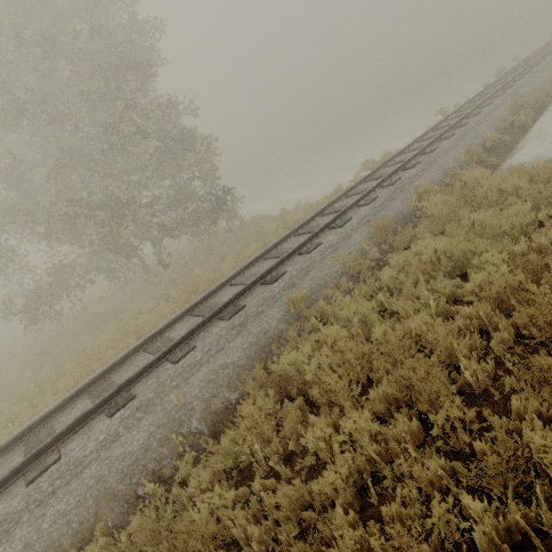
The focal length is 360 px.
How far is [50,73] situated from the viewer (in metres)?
14.0

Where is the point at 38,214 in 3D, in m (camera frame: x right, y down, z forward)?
(-9.63, -2.49, 14.70)

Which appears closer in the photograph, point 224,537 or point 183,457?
point 224,537

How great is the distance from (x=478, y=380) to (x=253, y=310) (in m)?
4.55

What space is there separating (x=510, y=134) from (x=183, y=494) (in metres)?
13.8

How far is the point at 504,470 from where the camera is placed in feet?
9.82

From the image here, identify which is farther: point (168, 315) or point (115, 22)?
point (115, 22)

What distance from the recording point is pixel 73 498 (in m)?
5.08

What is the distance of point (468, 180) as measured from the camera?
29.9 feet

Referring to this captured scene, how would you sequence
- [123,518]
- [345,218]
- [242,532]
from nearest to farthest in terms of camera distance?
[242,532] → [123,518] → [345,218]

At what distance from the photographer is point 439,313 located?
214 inches

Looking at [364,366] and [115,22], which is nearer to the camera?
[364,366]

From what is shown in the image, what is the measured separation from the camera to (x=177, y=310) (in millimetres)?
12041

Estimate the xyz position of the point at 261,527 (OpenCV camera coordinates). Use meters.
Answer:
(-0.14, 2.51, 3.71)

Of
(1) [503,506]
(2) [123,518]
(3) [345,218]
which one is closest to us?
(1) [503,506]

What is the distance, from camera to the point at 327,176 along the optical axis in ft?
91.4

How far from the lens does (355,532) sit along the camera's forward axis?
10.0 ft

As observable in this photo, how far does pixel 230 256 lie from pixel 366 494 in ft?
39.8

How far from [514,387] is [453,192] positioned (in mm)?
6018

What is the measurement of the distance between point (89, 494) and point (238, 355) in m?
2.86

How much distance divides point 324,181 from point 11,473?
922 inches

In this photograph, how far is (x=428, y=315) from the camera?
5.36m

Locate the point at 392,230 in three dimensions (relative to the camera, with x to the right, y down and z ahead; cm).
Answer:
(278, -108, 864)
